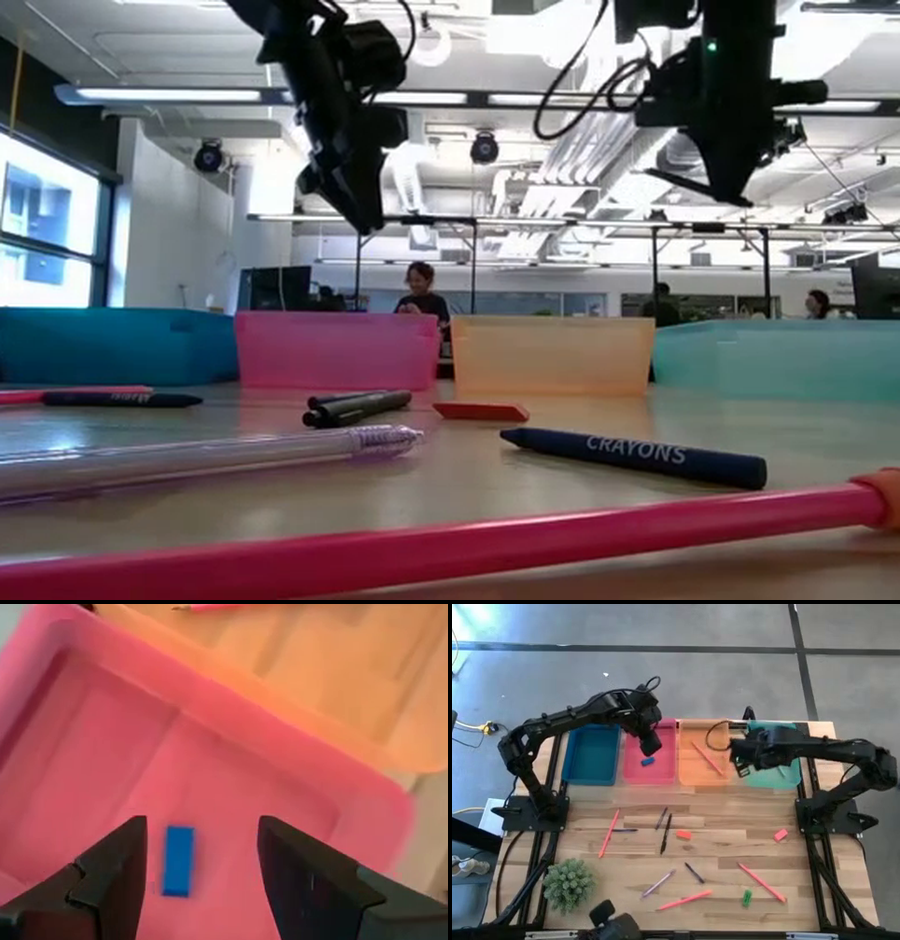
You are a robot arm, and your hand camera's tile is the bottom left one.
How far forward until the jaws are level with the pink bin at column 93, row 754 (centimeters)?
16.6 cm forward.

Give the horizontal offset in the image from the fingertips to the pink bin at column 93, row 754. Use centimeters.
Around 7.2 cm to the left.

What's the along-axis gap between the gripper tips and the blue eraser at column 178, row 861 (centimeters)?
Around 12.5 cm to go.

